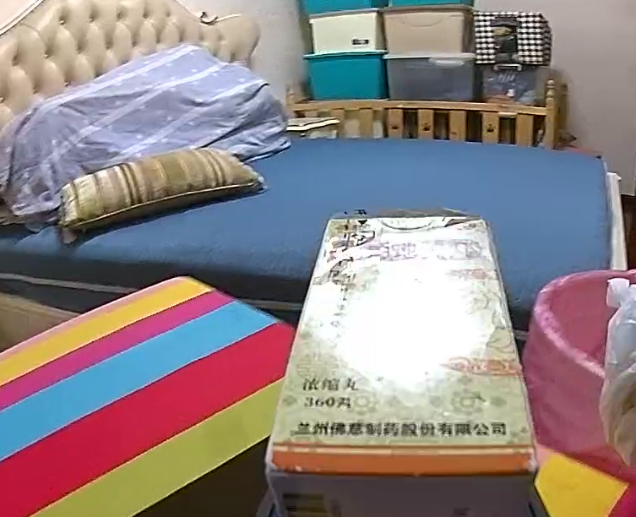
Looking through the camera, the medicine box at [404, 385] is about 0.3 feet away.
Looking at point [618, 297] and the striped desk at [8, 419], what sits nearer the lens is point [618, 297].
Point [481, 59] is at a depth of 9.6 feet.
